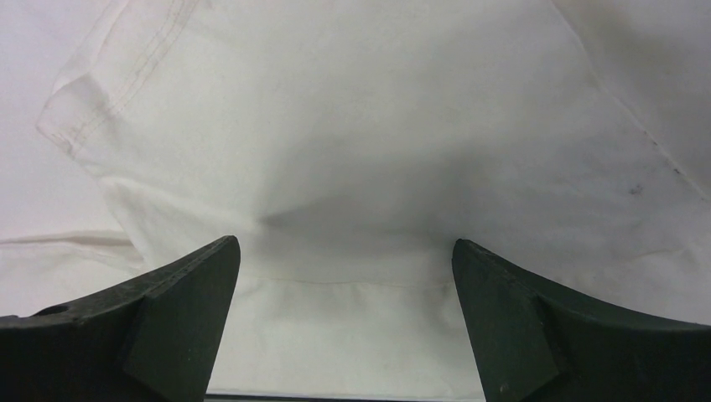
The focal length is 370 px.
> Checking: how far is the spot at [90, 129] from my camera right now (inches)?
6.5 in
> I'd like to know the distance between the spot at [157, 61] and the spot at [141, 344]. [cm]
11.7 cm
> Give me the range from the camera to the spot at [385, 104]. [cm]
13.4 cm
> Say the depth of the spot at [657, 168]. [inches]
4.8 in
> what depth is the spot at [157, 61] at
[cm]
14.8 cm
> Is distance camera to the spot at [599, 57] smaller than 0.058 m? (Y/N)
N
